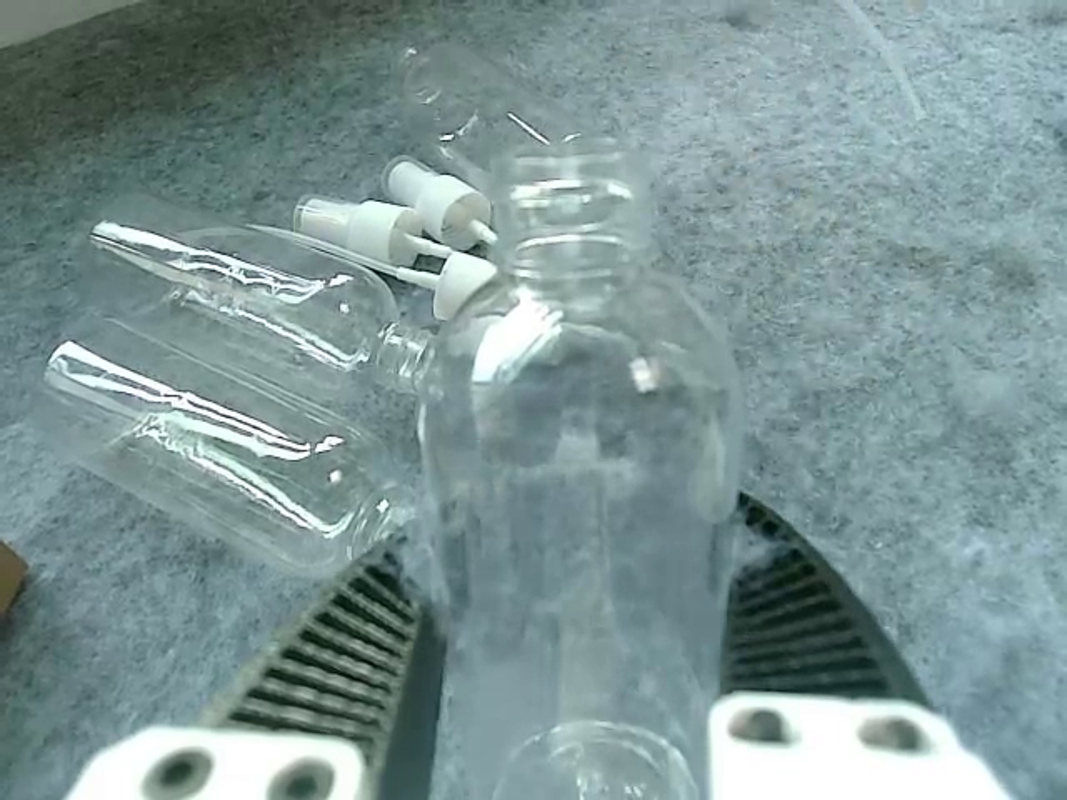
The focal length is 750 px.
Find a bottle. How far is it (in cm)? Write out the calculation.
Position in the image: (275, 479)
Opposite edges: (186, 521), (258, 389)
Apparent size = √((258 − 186)² + (521 − 389)²) = 150 px
Physical size ≈ 4.6 cm
Distance from the camera = focal length × physical size ÷ apparent size = 750 × 4.6 ÷ 150 = 23.0 cm
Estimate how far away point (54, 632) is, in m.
0.19
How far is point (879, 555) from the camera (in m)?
0.20
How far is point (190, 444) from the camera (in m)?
0.23
